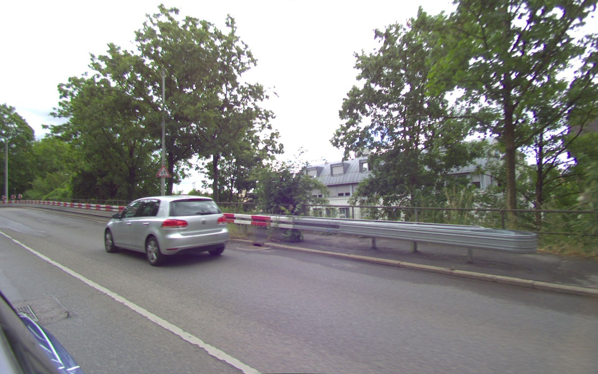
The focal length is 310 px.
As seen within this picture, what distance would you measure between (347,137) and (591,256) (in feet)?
51.3

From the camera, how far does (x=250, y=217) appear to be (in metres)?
6.40

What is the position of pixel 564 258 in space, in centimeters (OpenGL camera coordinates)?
(527, -138, -606)

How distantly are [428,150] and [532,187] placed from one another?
5.83 meters

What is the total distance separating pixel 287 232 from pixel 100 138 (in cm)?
2126

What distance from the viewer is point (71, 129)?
30.1 meters

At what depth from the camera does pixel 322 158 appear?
1064 centimetres

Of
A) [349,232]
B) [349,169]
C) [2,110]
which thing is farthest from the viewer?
[2,110]

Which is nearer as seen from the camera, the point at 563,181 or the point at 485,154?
the point at 563,181

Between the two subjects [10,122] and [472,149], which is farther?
[10,122]

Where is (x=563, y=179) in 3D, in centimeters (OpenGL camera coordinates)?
(1326, 31, -1528)

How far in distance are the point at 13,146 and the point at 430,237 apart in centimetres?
6686

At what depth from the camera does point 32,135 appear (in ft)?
174

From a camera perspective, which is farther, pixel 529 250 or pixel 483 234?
pixel 483 234

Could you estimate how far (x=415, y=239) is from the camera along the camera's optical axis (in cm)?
648

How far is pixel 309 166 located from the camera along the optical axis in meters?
11.7

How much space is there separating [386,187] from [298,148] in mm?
8606

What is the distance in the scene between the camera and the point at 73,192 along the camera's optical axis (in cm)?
3332

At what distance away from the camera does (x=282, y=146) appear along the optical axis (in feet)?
93.2

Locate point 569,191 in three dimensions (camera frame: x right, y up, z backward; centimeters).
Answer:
(1387, -27, -1568)

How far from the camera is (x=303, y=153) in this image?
459 inches

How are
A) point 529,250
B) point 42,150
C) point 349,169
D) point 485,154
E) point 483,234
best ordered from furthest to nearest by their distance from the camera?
point 42,150
point 349,169
point 485,154
point 483,234
point 529,250

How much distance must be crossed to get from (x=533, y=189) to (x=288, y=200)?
41.6 ft
